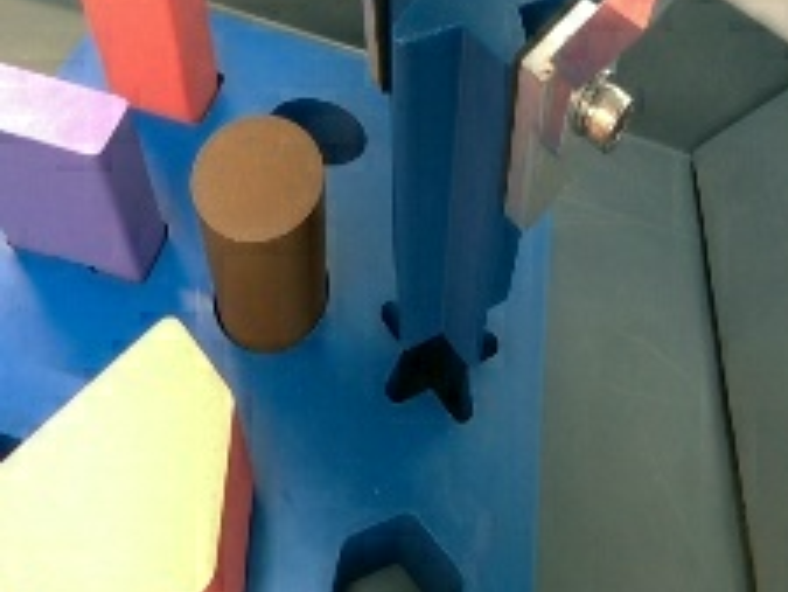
The width across the brown cylinder works out to 1.4 inches.
The estimated depth of the brown cylinder from the camera is 6.6 inches.
